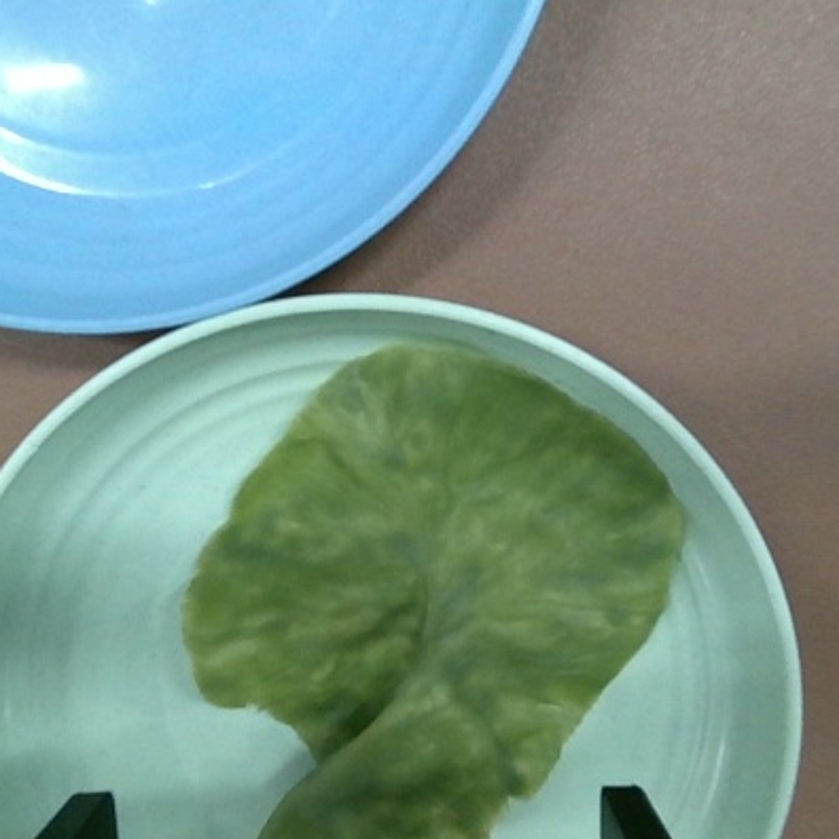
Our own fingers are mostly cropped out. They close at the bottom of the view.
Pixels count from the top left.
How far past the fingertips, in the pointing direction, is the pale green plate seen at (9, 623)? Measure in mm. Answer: 31 mm
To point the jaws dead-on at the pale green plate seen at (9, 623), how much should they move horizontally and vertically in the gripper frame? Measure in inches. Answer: left 3.3 in / up 1.1 in
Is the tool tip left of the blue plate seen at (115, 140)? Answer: no
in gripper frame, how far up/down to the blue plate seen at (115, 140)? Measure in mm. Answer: up 137 mm
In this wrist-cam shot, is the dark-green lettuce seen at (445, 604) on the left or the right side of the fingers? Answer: right
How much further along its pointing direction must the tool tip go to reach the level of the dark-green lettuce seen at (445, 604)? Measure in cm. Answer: 3.5 cm
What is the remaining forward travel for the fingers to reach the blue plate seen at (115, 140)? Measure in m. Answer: 0.033 m
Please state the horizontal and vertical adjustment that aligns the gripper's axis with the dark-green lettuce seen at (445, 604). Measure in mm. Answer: right 18 mm / up 31 mm
